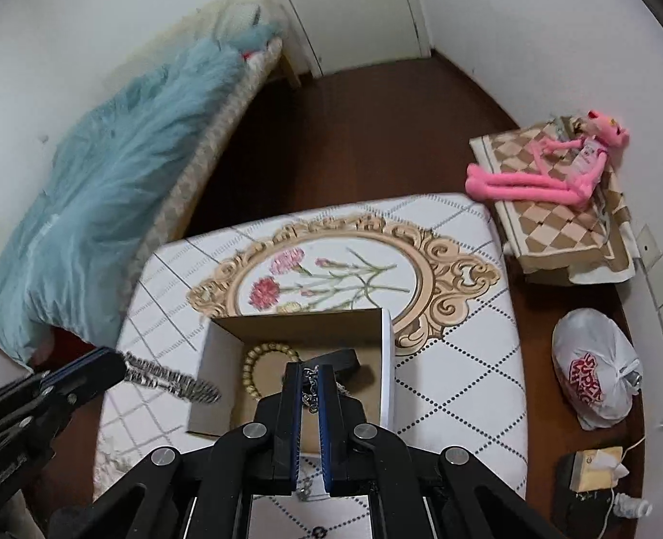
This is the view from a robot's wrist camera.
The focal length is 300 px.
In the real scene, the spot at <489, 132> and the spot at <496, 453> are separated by 1.32 m, point to point.
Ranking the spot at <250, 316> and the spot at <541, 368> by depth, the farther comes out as the spot at <541, 368>.
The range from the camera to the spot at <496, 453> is 0.20 m.
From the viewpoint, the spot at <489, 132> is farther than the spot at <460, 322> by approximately 0.82 m.
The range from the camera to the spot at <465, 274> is 0.30 m.
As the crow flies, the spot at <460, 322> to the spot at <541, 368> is 0.52 m.
